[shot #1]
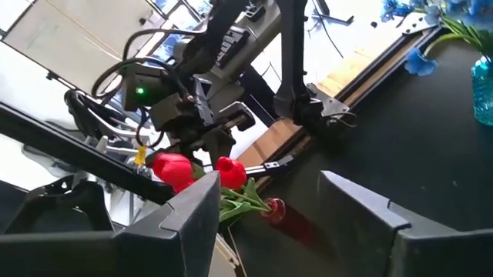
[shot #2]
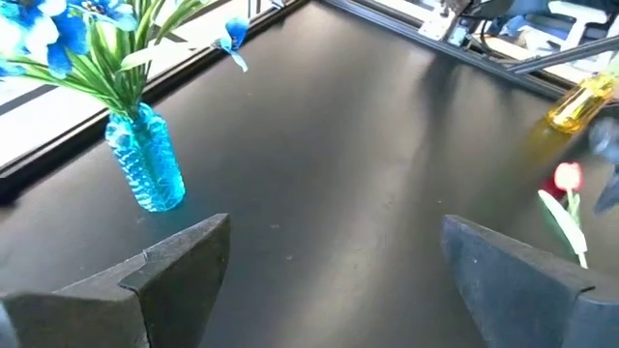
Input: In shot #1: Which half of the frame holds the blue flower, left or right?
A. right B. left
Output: A.
